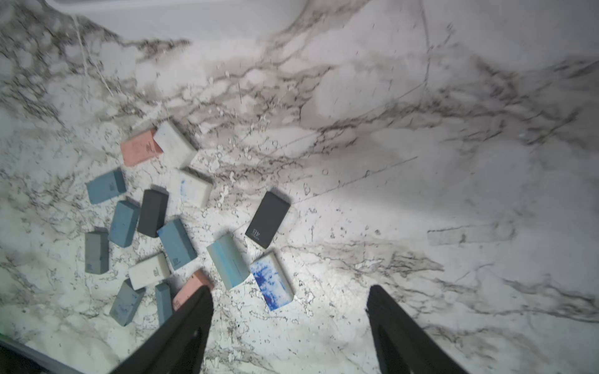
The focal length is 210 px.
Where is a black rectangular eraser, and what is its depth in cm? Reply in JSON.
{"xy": [273, 208], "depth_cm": 19.6}
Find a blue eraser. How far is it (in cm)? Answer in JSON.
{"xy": [107, 186], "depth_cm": 24.0}
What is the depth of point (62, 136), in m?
0.269
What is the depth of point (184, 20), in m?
0.176
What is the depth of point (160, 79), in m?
0.233
